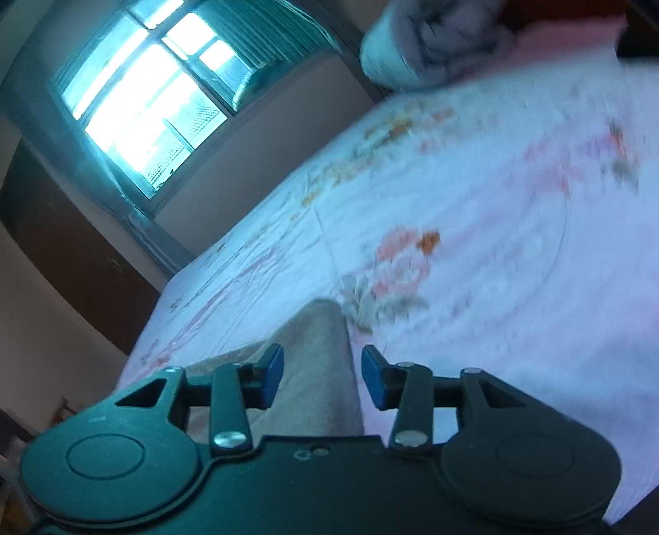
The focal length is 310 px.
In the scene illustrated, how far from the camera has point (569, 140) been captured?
0.782ft

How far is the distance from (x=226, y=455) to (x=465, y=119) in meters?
0.61

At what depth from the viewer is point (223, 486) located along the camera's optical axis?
0.04 m

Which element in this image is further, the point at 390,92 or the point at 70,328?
the point at 70,328

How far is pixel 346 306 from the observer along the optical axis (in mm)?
326

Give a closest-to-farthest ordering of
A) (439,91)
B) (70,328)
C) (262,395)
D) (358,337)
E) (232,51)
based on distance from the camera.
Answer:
1. (262,395)
2. (358,337)
3. (439,91)
4. (232,51)
5. (70,328)

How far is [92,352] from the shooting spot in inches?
78.06

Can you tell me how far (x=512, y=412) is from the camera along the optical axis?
61mm

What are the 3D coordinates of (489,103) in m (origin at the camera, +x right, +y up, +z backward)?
(0.309, 0.342, -0.452)

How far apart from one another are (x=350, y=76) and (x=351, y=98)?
146 mm

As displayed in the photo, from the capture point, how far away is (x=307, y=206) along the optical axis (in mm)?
713

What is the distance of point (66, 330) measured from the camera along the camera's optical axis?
183.7 centimetres

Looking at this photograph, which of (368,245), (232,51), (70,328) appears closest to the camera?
(368,245)

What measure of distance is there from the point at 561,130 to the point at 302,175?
917 mm

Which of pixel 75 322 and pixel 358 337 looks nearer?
pixel 358 337

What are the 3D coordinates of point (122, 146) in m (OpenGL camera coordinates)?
(-1.417, 0.941, -1.630)

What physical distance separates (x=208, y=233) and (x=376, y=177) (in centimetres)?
158.8

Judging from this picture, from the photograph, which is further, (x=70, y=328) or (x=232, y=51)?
(x=70, y=328)

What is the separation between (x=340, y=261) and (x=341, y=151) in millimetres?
687

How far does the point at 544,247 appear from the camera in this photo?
191 millimetres

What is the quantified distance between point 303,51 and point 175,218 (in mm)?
1357

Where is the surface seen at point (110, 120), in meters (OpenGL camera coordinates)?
(-1.500, 1.120, -1.503)

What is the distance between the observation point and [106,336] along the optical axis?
7.005ft
